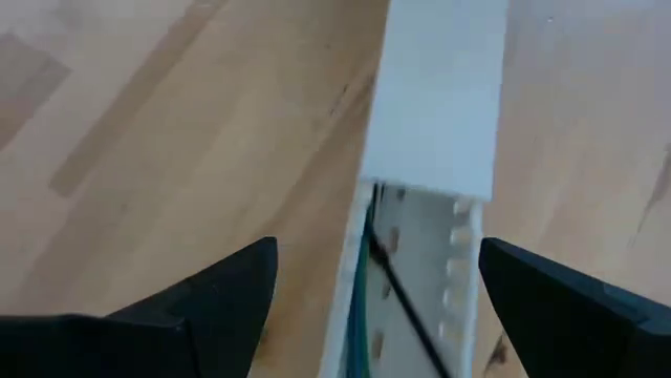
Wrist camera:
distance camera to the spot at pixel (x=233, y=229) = 17 cm
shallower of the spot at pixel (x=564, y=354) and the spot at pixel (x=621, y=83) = the spot at pixel (x=564, y=354)
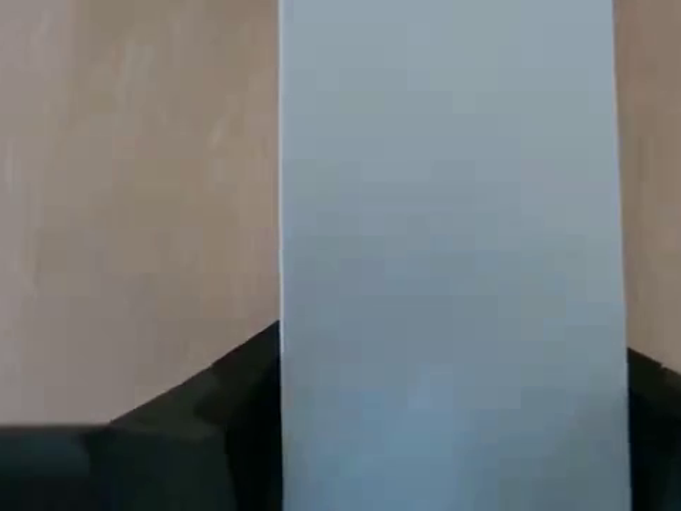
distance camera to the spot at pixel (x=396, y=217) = 7 cm
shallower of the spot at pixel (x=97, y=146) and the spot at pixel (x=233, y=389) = the spot at pixel (x=233, y=389)
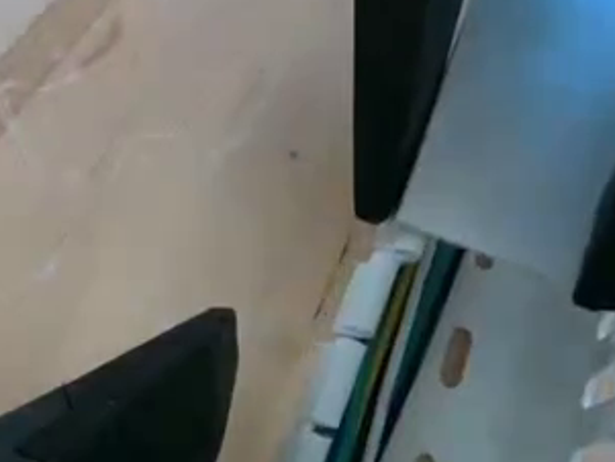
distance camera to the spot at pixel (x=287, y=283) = 15 cm
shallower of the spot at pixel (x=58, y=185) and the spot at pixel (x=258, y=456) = the spot at pixel (x=258, y=456)
